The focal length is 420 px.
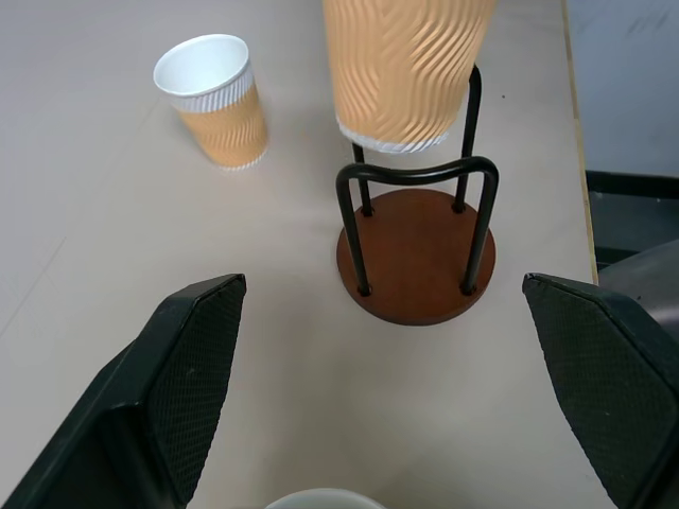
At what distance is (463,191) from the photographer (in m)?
0.28

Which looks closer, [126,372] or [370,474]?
[126,372]

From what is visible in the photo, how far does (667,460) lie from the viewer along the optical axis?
0.06 metres

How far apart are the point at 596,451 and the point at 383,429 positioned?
0.546ft

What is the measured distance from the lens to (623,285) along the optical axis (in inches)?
17.52

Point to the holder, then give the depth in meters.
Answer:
(418, 250), 0.275 meters

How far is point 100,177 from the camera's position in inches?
14.51

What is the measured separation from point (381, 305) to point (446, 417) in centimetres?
7.3

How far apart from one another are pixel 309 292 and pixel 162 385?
21.5 centimetres

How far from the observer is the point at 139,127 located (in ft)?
1.30

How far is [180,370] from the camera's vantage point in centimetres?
6.8

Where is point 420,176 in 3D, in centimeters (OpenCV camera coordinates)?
(3.2, -3.2, 16.6)

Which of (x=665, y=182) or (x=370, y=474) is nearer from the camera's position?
(x=370, y=474)

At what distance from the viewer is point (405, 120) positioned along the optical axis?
169 millimetres

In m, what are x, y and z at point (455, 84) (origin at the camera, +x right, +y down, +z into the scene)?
(0.045, -0.066, 0.160)

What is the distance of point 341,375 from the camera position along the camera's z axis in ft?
0.81

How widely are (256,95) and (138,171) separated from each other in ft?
0.43

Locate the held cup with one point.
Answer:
(403, 65)

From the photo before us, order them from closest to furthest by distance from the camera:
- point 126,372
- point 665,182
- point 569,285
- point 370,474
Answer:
point 126,372, point 569,285, point 370,474, point 665,182
